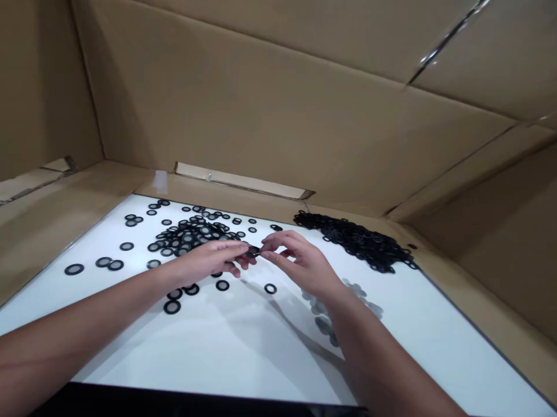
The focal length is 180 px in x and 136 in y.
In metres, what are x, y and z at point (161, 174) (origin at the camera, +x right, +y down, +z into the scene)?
(-0.369, -0.148, 0.519)

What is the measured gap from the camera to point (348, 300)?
24.2 centimetres

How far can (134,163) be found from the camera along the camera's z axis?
52.1 cm

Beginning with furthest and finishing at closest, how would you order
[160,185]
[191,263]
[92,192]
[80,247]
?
[160,185] > [92,192] > [80,247] > [191,263]

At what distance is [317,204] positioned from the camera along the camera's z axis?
2.428 feet

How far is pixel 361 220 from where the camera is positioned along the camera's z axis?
0.77m

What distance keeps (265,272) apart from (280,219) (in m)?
0.24

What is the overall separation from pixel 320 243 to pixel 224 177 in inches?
17.68

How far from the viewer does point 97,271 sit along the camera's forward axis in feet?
0.77

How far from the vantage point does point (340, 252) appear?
548 mm

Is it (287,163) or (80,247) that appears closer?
(80,247)

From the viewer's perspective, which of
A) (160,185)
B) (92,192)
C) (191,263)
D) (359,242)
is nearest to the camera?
(191,263)

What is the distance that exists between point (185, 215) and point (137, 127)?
0.39 m

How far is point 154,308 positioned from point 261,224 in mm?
348

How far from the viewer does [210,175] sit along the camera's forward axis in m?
0.66

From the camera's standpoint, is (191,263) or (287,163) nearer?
(191,263)

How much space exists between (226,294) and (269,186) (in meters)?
0.54

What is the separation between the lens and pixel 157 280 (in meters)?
0.20

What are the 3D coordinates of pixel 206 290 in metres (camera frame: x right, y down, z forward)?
(-0.120, 0.187, 0.288)

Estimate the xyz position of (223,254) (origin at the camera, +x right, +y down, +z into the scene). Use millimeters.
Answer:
(-76, 86, 245)

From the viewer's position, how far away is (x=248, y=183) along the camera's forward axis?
70.5 cm

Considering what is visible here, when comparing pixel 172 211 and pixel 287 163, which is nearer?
pixel 172 211

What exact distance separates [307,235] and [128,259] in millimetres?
451
